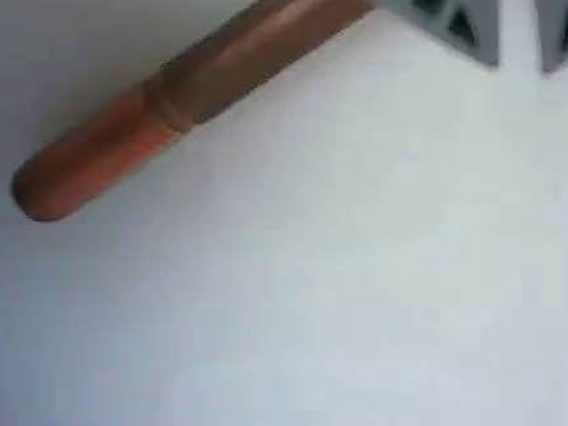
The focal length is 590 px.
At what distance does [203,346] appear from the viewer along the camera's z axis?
0.171 m

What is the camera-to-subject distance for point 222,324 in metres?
0.174

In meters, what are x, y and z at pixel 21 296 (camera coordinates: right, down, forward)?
(-0.077, 0.024, 0.180)

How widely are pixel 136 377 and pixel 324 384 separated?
0.170ft

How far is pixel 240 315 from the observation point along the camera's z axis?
0.573 feet

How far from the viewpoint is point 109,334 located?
17.3cm

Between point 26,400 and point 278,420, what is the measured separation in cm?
6.8

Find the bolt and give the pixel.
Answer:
[182, 106]

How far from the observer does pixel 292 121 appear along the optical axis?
0.655 feet

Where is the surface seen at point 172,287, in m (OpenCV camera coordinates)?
(-0.033, 0.022, 0.178)

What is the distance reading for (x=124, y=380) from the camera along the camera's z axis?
0.552 ft

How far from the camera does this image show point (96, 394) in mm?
167

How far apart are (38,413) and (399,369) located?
0.324 ft

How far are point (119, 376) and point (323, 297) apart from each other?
6.1 centimetres

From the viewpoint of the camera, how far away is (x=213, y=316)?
175 mm
